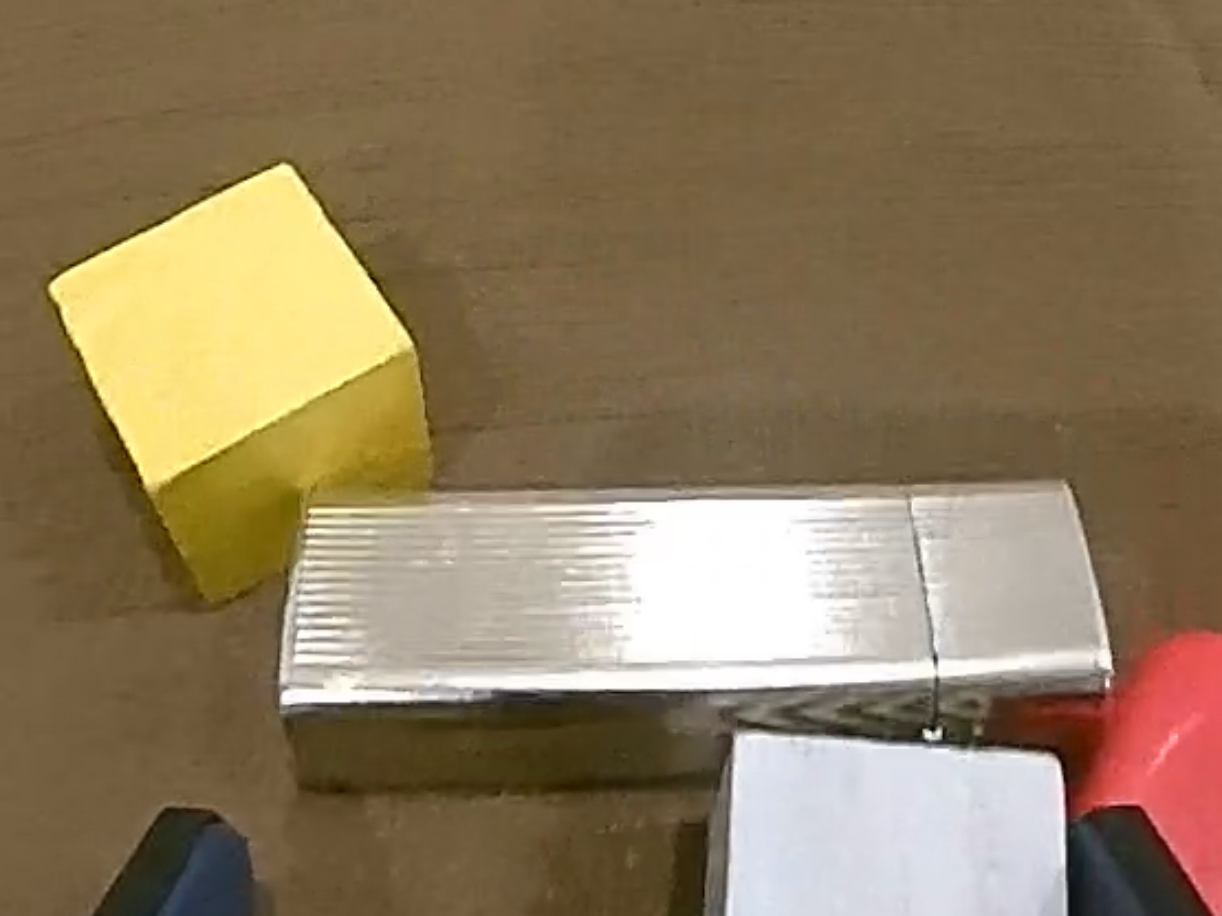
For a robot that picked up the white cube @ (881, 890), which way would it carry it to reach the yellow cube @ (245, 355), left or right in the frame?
left
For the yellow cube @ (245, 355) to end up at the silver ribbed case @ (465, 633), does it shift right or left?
right
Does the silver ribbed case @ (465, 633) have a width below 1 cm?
No
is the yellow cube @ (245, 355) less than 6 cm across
Yes
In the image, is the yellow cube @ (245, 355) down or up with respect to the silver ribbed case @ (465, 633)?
up
